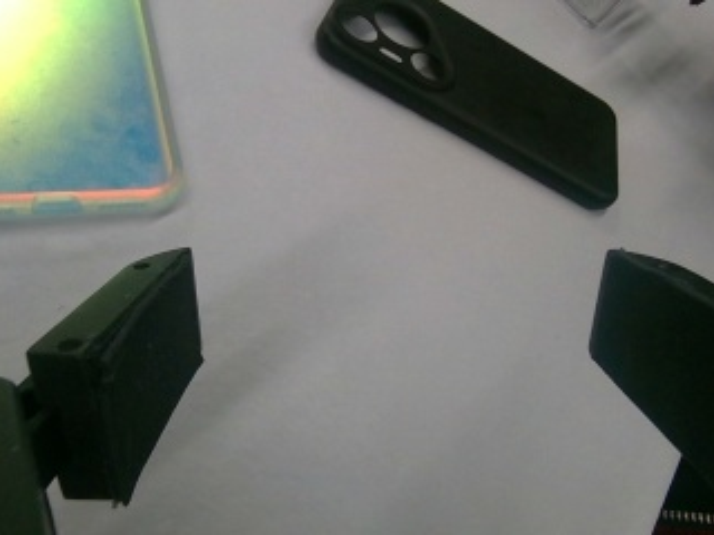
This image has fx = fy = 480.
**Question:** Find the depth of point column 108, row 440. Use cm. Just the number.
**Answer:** 6.5

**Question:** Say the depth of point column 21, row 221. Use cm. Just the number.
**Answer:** 13.7

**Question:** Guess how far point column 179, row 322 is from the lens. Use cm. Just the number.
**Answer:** 9.0

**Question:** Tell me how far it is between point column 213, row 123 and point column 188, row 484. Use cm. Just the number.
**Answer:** 12.2

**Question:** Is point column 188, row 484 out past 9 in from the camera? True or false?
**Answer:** false

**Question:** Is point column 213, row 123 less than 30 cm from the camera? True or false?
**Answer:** true

